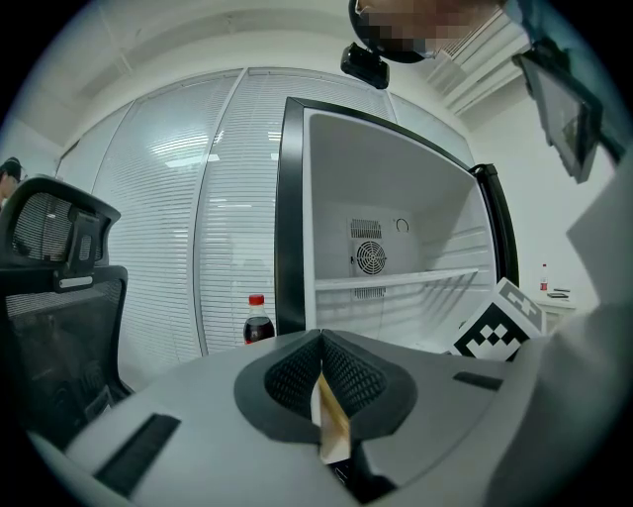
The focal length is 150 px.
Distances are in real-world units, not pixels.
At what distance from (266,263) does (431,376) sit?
608 millimetres

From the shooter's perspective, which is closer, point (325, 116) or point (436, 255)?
point (325, 116)

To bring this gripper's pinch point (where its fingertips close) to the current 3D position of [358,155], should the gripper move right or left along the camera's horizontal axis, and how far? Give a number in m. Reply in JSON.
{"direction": "right", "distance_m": 0.054}

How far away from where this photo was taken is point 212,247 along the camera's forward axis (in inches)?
21.62

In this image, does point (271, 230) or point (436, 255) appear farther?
point (271, 230)

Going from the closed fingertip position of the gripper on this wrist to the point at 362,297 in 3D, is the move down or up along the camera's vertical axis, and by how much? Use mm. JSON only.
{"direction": "down", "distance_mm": 47}

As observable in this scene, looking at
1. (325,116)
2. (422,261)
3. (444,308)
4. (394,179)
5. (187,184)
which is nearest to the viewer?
(325,116)

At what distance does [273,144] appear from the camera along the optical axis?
24.20 inches

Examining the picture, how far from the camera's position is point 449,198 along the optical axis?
0.274m

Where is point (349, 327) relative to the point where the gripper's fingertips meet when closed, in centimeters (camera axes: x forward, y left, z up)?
(21.0, -6.5, -11.2)

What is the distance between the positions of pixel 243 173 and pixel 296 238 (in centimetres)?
67.4

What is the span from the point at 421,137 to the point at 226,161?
75.4cm

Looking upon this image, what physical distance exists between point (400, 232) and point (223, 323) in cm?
73.7

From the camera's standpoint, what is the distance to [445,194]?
0.277 meters

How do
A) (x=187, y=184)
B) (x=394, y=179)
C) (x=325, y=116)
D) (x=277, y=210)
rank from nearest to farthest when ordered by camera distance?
(x=277, y=210) < (x=325, y=116) < (x=394, y=179) < (x=187, y=184)

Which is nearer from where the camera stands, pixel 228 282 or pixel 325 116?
pixel 325 116

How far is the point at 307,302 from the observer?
103 millimetres

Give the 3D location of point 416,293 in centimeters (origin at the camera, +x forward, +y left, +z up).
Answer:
(36.8, -27.8, -10.8)

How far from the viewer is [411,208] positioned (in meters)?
0.370

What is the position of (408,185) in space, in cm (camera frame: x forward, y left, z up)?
(26.9, -19.2, 14.6)

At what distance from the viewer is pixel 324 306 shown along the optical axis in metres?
0.314

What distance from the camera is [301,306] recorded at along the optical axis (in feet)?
0.333

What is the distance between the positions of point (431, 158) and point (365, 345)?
0.942ft

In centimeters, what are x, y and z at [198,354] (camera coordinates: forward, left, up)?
(49.5, 54.0, -45.3)

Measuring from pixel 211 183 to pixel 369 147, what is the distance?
2.254ft

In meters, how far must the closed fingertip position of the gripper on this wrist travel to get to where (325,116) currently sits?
0.217

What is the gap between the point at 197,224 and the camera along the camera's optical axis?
53.7 cm
